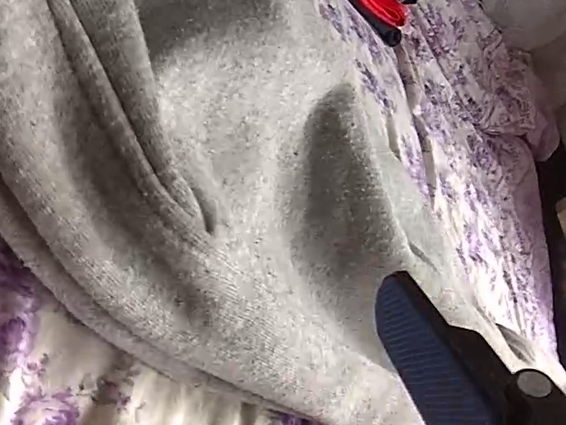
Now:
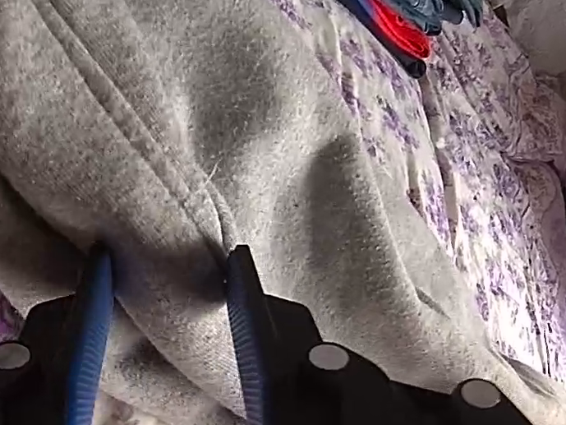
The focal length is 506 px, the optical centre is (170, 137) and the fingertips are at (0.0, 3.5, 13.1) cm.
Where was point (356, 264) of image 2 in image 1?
[355, 215]
